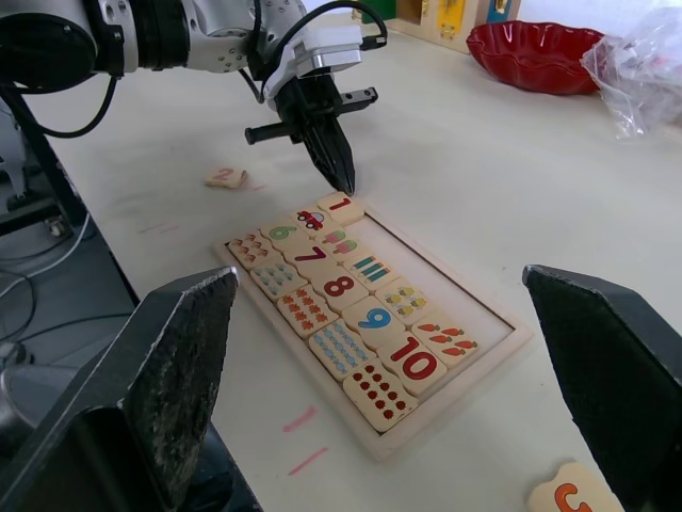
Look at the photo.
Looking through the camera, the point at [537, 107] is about 0.50 meters away.
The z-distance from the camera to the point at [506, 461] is 0.20 meters.
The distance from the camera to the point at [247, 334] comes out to 0.26 meters.
